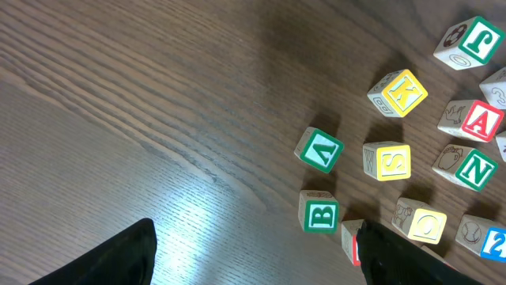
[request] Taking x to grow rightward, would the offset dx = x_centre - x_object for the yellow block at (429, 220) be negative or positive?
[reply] negative
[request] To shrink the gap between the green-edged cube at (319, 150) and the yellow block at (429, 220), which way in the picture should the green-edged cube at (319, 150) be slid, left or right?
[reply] right
